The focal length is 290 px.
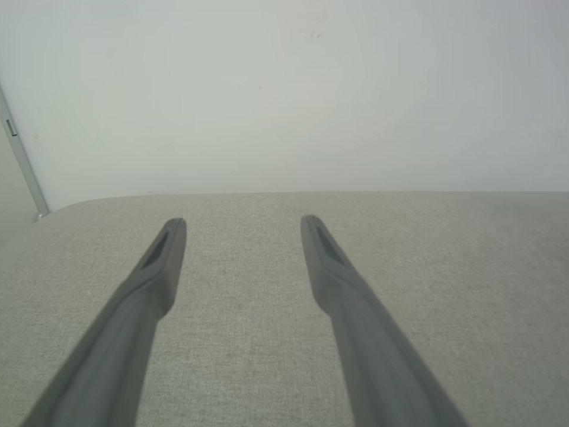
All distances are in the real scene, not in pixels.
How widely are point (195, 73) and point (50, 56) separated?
30.1cm

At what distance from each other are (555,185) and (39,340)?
3.318 ft

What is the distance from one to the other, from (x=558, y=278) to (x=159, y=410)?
392 mm

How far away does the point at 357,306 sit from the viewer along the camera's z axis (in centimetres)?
7.1

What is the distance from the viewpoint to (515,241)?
0.368 metres

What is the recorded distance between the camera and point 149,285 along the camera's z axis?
0.245 ft

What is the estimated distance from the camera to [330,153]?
0.660 m

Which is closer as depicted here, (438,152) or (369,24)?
(369,24)

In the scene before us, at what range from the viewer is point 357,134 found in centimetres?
64.1

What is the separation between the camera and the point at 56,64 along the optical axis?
21.07 inches

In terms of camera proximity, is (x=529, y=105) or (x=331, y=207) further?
(x=529, y=105)

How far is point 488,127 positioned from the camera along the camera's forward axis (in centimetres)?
64.9

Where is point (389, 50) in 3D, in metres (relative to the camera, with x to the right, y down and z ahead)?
(0.203, -0.316, 0.563)

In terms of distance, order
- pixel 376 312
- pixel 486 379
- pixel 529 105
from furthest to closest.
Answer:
pixel 529 105, pixel 486 379, pixel 376 312

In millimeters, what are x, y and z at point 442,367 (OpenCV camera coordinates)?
(118, 116, 227)

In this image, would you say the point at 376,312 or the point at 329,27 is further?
the point at 329,27

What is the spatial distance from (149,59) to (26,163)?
15.92 inches

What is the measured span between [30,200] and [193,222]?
55.1 centimetres

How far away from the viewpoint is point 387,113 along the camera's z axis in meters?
0.623

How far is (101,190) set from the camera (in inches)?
26.99

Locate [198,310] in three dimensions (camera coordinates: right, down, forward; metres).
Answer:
(-0.078, 0.089, 0.263)

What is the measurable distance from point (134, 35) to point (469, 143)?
2.422 feet

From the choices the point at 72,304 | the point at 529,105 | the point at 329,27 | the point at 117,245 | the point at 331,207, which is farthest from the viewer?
the point at 529,105
